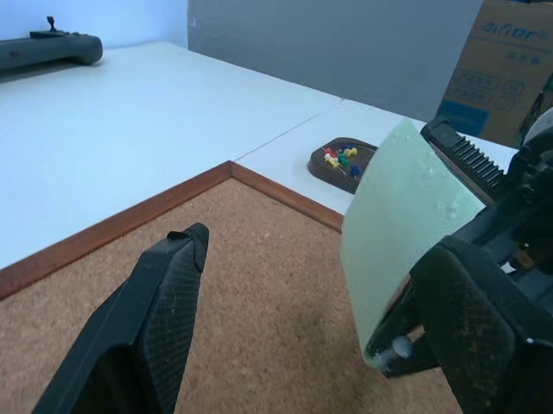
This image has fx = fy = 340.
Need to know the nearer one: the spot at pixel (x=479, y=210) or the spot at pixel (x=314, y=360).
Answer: The spot at pixel (x=479, y=210)
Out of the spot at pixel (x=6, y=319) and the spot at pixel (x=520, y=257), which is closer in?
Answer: The spot at pixel (x=520, y=257)
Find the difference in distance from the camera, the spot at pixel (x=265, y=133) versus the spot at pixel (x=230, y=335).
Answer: 9.2in
